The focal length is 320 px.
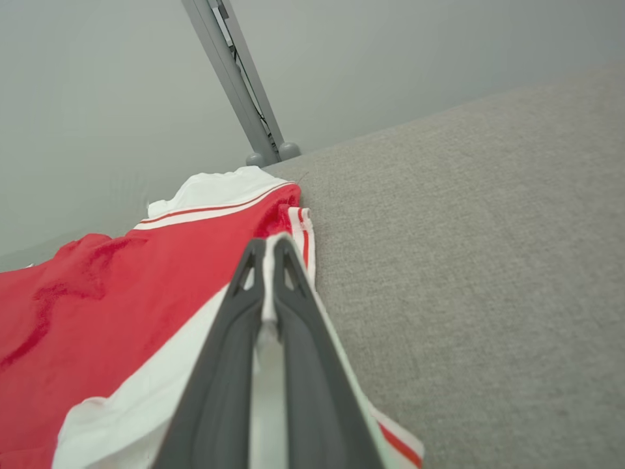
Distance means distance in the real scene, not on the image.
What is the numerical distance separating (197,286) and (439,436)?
0.505ft

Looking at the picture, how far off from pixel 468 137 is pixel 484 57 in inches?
14.53

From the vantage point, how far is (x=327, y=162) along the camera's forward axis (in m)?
0.300

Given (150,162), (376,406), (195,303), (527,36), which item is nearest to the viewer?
(376,406)

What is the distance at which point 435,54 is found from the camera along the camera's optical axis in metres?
0.518

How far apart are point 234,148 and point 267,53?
185 millimetres

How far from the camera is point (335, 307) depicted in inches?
6.82

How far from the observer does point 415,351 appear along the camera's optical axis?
0.147 metres

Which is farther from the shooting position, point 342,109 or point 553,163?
point 342,109

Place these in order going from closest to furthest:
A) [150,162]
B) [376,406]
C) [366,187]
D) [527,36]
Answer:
1. [376,406]
2. [366,187]
3. [527,36]
4. [150,162]

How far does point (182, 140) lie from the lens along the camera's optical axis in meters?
0.599

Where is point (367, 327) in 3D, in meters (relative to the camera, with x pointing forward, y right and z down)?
(0.161, 0.027, 0.045)

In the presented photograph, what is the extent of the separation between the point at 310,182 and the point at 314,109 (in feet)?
1.150

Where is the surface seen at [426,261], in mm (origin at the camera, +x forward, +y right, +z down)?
(180, 61, 14)

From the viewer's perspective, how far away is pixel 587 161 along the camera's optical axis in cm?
20.1

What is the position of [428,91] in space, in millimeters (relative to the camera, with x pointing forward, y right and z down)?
(558, 196, -242)

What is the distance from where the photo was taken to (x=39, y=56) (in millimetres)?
482

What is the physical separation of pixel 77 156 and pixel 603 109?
79.4 cm

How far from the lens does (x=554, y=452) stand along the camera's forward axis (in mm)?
112

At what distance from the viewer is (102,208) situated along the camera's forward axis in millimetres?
709

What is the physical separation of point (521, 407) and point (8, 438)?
0.267m

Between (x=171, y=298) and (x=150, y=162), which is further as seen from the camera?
(x=150, y=162)

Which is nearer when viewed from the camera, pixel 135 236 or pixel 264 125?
pixel 135 236
